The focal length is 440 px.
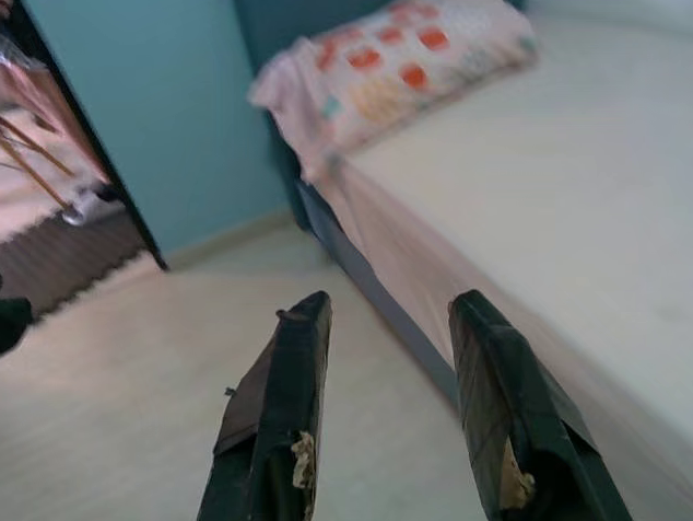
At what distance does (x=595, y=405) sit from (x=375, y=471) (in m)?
0.487

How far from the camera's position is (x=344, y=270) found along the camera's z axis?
3.858ft

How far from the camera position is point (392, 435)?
2.822ft

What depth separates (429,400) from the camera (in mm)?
900

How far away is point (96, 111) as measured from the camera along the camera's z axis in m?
1.037

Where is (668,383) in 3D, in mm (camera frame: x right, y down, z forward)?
(304, 116, 419)

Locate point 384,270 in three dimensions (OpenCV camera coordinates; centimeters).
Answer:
(6.8, 1.8, 80.2)

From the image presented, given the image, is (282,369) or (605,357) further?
(605,357)

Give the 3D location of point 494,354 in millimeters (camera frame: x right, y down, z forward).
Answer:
(26, 17, 79)

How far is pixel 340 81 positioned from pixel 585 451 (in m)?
0.873

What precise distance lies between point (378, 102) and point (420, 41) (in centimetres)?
16.4

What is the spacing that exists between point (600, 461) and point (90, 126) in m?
1.232

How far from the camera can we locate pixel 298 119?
37.40 inches

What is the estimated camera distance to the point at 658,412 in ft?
1.322

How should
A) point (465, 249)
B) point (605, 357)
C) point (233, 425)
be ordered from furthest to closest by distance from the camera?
point (465, 249), point (605, 357), point (233, 425)

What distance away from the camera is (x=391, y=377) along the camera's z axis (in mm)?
951

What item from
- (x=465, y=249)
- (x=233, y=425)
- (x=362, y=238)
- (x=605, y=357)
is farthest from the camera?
(x=362, y=238)

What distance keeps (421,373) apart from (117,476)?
2.122 feet

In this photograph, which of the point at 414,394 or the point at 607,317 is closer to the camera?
the point at 607,317

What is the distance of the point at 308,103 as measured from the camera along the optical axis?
0.885m

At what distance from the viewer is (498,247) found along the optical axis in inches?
23.29

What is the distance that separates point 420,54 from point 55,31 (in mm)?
764

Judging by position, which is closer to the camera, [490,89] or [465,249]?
[465,249]
